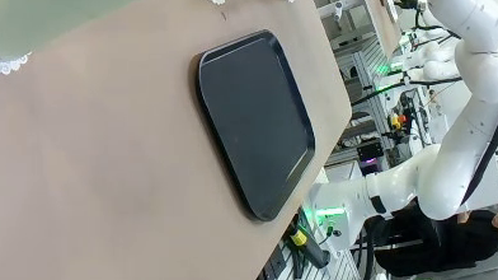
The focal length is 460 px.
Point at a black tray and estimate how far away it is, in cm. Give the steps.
Location: (249, 99)
Opposite edges: (229, 45), (289, 196)
Apparent size = sqrt((289 - 229)^2 + (196 - 45)^2) = 162 px
Actual size ≈ 27.5 cm
Depth = focal length * actual size / apparent size = 460 * 27.5 / 162 = 78.1 cm
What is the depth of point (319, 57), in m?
1.262
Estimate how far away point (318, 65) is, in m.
1.222
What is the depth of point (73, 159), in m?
0.382
